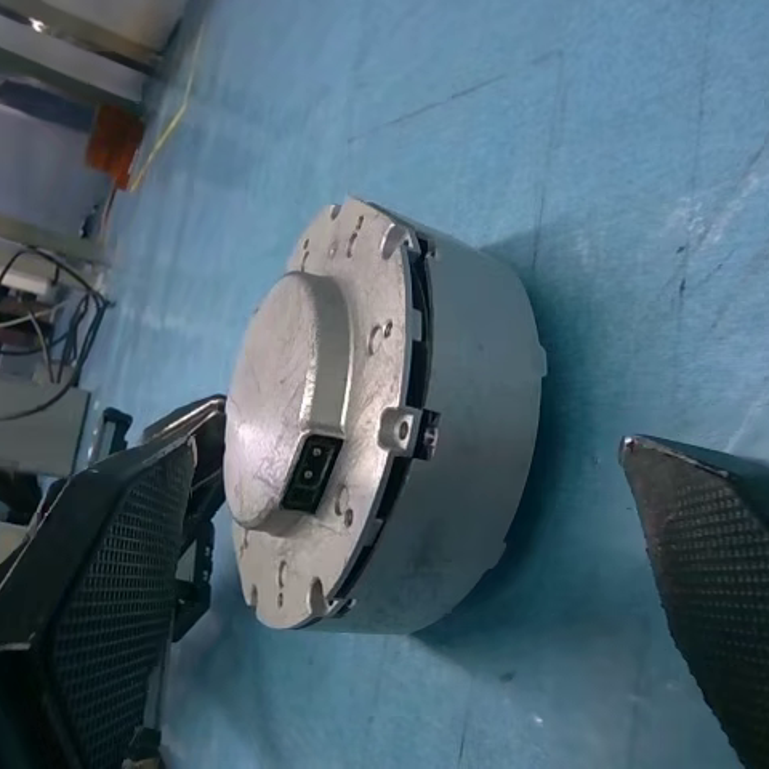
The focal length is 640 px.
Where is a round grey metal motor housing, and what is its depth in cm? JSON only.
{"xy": [385, 396], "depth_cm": 9.9}
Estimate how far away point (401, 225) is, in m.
0.11
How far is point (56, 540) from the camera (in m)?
0.07
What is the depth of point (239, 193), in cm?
36.4
